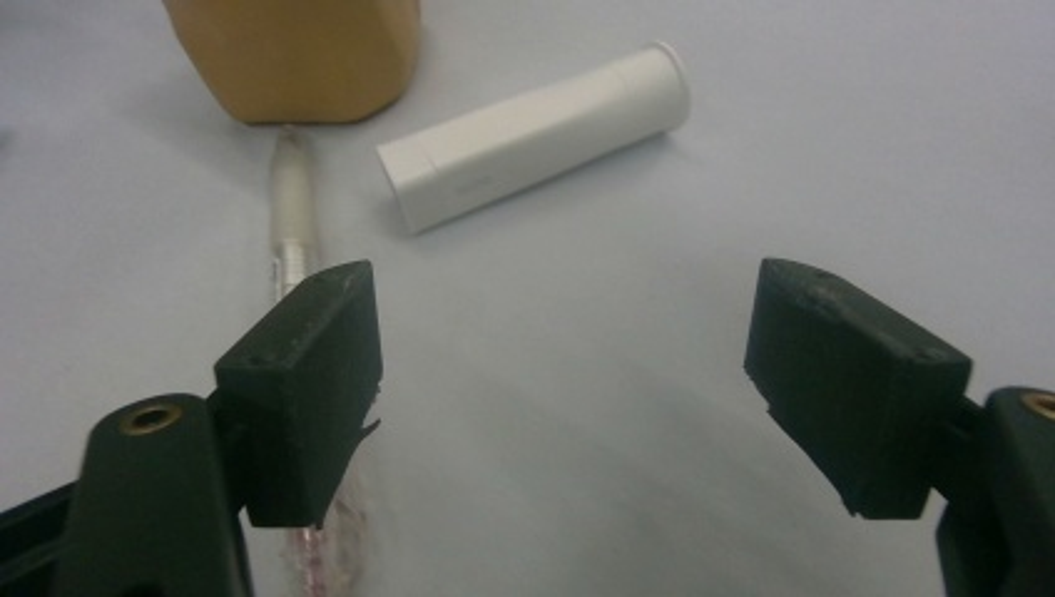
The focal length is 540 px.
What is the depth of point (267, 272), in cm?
14.6
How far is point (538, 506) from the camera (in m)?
0.11
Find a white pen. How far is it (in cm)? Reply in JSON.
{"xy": [294, 240], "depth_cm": 14.9}
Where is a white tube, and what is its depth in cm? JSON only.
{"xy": [506, 145], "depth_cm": 14.3}
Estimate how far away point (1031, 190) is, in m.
0.15
